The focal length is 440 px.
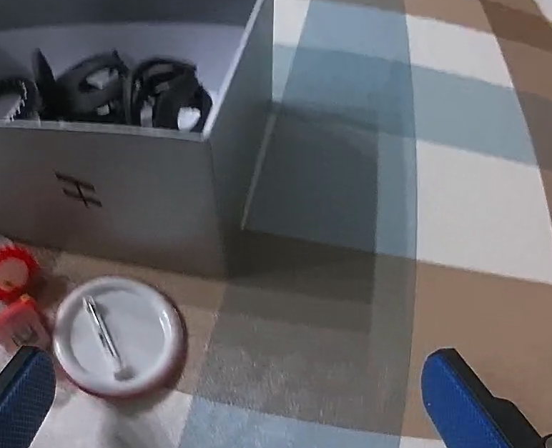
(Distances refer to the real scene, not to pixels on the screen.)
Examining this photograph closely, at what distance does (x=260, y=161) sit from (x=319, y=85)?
6.0cm

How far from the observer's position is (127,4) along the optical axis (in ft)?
0.54

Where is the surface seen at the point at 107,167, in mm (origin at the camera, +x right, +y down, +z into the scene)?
(-43, -15, 107)

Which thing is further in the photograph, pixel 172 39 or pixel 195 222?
pixel 172 39

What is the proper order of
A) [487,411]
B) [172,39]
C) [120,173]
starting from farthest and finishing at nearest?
1. [172,39]
2. [120,173]
3. [487,411]

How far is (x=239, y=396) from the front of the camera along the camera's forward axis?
12.4 cm

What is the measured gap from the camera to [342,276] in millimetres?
148

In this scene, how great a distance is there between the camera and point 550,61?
0.24 metres

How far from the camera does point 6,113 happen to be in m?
0.19

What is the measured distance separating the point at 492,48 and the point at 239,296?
22.7 centimetres

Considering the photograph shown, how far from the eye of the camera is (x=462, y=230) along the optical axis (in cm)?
16.1

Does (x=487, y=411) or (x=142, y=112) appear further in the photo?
(x=142, y=112)

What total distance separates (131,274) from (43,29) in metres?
0.13

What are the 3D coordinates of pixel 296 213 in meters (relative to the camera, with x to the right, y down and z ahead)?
(0.008, -0.004, 0.163)

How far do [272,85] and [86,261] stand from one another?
4.75 inches

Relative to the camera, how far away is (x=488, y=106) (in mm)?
206

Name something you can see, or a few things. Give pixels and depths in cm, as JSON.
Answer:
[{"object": "grey open box", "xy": [28, 155], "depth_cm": 10.7}, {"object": "checked cloth", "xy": [442, 155], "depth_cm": 18.3}]

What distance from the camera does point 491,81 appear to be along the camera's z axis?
0.22 metres
